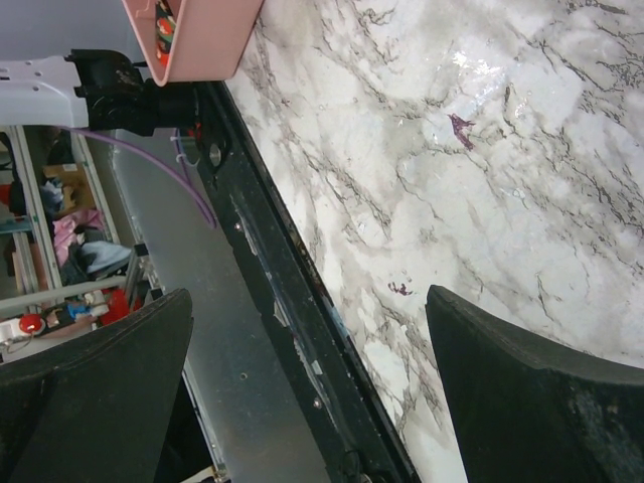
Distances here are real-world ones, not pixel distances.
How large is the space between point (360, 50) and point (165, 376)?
281 millimetres

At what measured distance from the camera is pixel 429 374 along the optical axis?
319mm

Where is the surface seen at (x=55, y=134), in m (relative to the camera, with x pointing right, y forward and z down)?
(-1.680, 2.439, -0.682)

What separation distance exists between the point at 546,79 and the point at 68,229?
2.30 meters

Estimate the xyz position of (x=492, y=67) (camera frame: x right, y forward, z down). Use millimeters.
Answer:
(100, 234, -105)

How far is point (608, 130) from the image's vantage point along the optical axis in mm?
196

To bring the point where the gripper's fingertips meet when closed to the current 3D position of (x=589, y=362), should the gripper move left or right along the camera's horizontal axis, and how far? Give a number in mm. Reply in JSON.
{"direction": "right", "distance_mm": 57}

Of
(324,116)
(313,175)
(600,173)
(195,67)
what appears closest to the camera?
(600,173)

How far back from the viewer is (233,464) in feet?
2.37

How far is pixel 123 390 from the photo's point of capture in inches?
3.80

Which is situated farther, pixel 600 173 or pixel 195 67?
pixel 195 67

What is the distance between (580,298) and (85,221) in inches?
91.17

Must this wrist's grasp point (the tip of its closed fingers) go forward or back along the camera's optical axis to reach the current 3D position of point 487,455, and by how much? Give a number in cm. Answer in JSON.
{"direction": "back", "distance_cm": 5.5}

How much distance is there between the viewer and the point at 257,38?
0.41 m

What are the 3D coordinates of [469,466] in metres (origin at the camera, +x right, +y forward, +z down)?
(0.039, 0.107, 0.061)

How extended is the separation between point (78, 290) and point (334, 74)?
1.95 m

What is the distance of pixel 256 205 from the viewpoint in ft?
1.58

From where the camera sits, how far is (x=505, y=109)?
23.3 cm

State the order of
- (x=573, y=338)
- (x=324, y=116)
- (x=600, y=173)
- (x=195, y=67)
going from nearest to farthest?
(x=600, y=173) < (x=573, y=338) < (x=324, y=116) < (x=195, y=67)

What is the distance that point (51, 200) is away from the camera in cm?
208.8

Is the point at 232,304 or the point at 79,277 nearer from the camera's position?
the point at 232,304

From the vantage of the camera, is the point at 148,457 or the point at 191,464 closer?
the point at 148,457

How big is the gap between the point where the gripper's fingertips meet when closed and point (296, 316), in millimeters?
321

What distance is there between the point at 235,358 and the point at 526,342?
1.907 ft

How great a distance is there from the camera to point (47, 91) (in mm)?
405

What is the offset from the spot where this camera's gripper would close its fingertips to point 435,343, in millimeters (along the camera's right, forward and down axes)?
(44, -13, 15)

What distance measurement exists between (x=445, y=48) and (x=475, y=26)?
0.02 meters
